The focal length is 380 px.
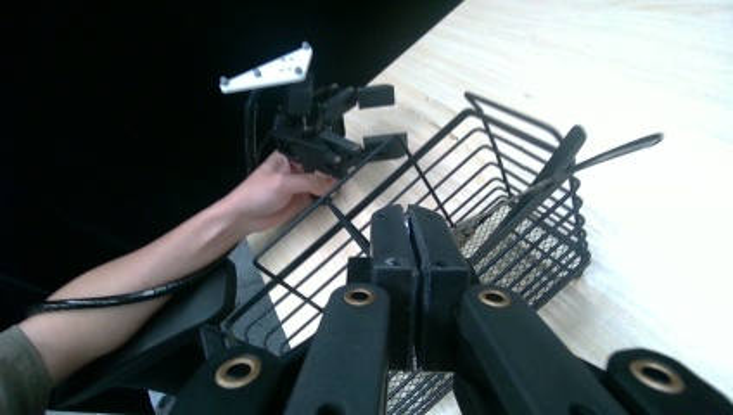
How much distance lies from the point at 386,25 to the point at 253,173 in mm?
914

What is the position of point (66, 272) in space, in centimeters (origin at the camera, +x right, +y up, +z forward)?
(-86.6, -18.8, 107.8)

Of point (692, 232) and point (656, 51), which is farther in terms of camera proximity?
point (656, 51)

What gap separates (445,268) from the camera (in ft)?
0.249

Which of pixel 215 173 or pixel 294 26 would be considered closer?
pixel 294 26

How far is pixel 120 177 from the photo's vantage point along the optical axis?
1019 mm

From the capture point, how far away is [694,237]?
0.248 metres

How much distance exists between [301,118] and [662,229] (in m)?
0.300

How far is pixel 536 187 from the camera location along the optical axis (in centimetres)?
17.6

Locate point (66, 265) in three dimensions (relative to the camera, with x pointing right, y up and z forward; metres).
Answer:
(-0.873, -0.170, 1.087)

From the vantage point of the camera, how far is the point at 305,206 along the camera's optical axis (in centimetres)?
42.2

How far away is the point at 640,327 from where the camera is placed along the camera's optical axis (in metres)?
0.234

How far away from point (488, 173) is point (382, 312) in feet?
1.039

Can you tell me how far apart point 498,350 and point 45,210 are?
1248 mm

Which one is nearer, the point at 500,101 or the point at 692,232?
the point at 692,232

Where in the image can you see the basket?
[519,163]

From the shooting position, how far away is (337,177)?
33.8cm

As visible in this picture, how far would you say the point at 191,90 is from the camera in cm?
97.9
